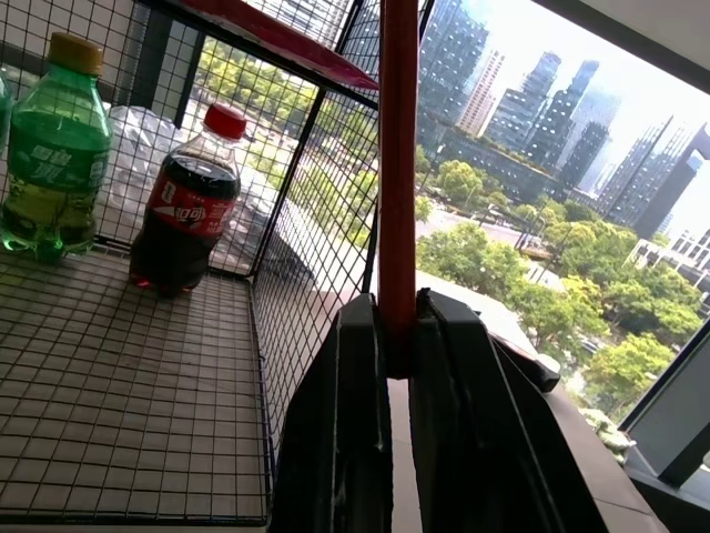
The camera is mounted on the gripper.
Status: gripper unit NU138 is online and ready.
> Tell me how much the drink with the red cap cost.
I can't tell what that drink cost from the photo.
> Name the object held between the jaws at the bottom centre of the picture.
It is a red pole or bar.
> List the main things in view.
Drink bottles, wire mesh rack, red bar, black gripper, window, trees, tall buildings
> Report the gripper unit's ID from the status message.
The gripper unit's ID is NU138.
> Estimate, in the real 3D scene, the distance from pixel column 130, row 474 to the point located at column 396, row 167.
20.8 cm
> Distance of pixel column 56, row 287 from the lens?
30.3 cm
